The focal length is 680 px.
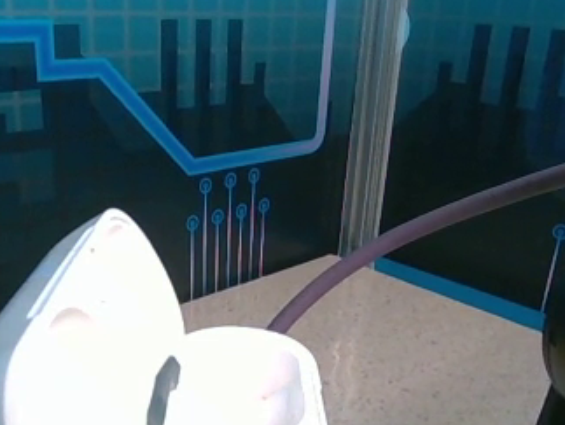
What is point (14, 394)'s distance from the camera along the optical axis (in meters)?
0.049

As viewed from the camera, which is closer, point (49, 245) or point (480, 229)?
point (49, 245)

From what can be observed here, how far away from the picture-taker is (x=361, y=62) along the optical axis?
0.876 meters

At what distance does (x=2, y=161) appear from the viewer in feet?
1.830

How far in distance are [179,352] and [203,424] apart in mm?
12

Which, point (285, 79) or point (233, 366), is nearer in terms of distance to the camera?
point (233, 366)

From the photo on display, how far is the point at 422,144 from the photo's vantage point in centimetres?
87.3

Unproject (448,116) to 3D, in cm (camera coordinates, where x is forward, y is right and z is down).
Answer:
(84.3, 19.6, -11.3)

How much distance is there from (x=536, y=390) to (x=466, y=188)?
0.963ft

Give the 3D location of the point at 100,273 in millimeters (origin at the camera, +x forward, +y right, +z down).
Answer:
(77, -21, 7)

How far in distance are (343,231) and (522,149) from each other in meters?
0.255

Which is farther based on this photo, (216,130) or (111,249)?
(216,130)

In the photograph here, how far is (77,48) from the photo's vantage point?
588 mm

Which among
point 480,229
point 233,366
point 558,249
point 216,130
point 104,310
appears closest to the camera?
point 104,310

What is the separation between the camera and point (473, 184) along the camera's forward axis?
2.749 ft

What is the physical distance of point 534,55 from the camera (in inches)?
30.08

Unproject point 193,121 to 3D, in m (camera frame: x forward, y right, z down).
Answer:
(0.703, -0.093, -0.093)

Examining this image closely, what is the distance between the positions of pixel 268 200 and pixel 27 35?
35.2cm

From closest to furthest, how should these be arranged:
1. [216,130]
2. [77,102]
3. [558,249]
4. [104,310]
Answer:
[104,310], [77,102], [216,130], [558,249]

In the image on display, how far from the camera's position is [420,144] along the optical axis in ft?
2.871

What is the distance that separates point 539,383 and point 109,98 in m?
0.471

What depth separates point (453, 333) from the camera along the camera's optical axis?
71.8 cm

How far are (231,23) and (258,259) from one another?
0.910 ft
